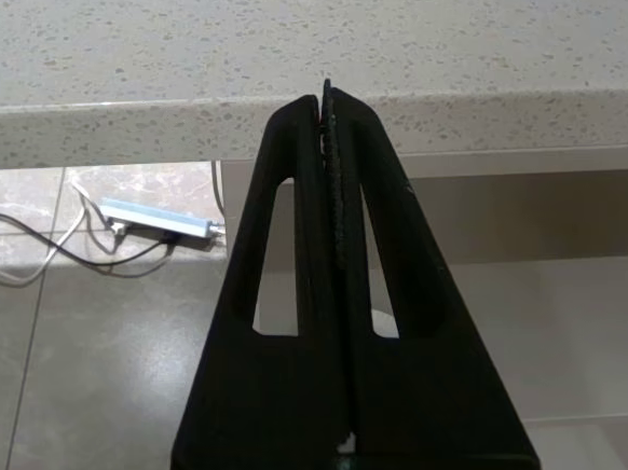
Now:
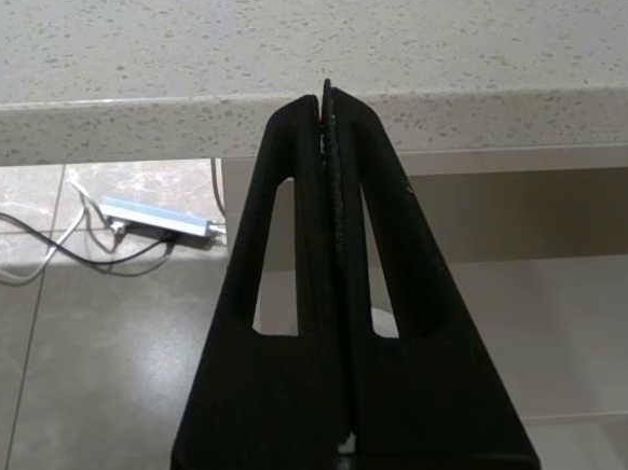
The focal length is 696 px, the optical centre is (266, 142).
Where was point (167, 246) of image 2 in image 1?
[168, 247]
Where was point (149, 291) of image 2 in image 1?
[150, 292]
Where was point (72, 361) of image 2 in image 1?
[73, 363]
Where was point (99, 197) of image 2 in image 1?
[99, 198]
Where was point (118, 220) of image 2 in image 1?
[118, 221]
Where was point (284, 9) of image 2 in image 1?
[283, 11]
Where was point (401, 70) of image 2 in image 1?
[402, 72]
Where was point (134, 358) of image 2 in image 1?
[135, 359]
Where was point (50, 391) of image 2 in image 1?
[50, 393]
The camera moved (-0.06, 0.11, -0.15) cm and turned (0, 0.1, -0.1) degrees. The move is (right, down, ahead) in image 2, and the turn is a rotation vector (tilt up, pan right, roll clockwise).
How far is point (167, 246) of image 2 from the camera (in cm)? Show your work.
Same point in image 1: (168, 247)
Lens distortion: small
With the camera's turn undone = (168, 247) rotated by (0, -0.1, 0.1) degrees = (167, 247)
Disparity in y = 247 - 246 = 1 px, too small to triangulate
Depth by eye ≈ 136.5 cm
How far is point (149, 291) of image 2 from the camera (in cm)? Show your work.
Same point in image 1: (150, 292)
Lens distortion: small
With the camera's turn undone = (150, 292) rotated by (0, -0.1, 0.1) degrees = (148, 292)
Disparity in x = 148 - 149 = -1 px, too small to triangulate
Depth by eye ≈ 130.1 cm
